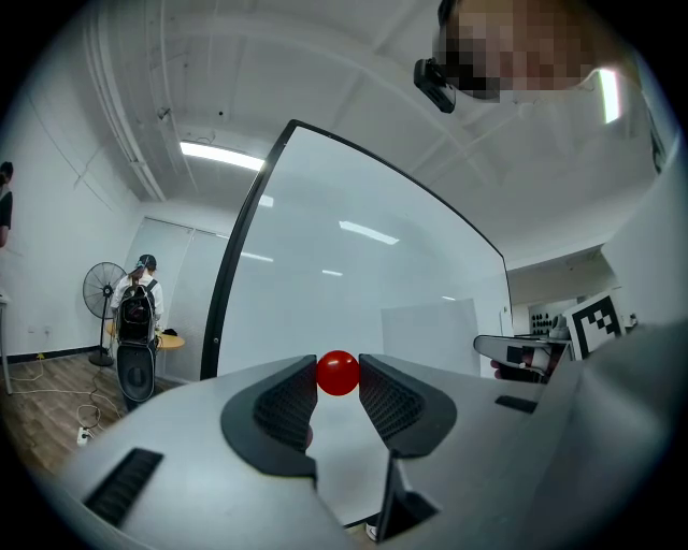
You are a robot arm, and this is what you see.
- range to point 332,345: 211 mm
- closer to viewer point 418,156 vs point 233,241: point 233,241
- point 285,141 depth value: 254 mm
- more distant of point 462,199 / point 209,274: point 462,199
